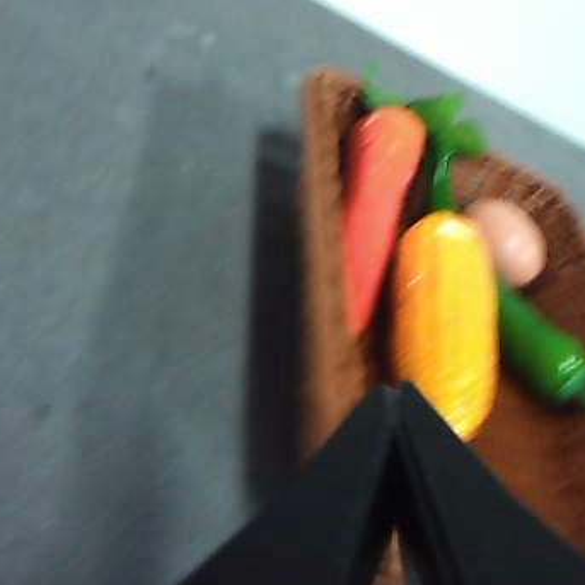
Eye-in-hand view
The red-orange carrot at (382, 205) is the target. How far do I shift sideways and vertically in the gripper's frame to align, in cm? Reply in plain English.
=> The sideways and vertical offset from the gripper's axis to the red-orange carrot at (382, 205) is 0.7 cm left and 5.9 cm down.
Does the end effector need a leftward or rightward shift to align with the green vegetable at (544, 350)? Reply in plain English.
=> The side of the gripper that the green vegetable at (544, 350) is on is the right.
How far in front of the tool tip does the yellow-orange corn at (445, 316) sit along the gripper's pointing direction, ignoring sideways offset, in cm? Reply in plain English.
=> The forward offset of the yellow-orange corn at (445, 316) from the gripper's fingertips along the tool axis is 19.1 cm.
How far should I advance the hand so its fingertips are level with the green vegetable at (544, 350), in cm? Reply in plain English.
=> Along the gripper's pointing direction, the green vegetable at (544, 350) lies ahead of the fingertips by 23.2 cm.
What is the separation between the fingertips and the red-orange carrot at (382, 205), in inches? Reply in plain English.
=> Right now, the red-orange carrot at (382, 205) is 10.5 in from the gripper tips.
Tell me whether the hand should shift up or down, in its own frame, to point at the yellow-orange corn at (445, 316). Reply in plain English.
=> In the gripper's frame, pointing straight at the yellow-orange corn at (445, 316) requires the gripper to move down.
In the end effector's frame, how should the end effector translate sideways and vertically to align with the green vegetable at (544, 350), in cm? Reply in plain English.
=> To center the green vegetable at (544, 350) on the tool axis, the gripper moves 7.3 cm right and 12.5 cm down.
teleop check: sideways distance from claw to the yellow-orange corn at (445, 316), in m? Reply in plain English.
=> With respect to the gripper tips, the lateral displacement of the yellow-orange corn at (445, 316) is 0.021 m right.
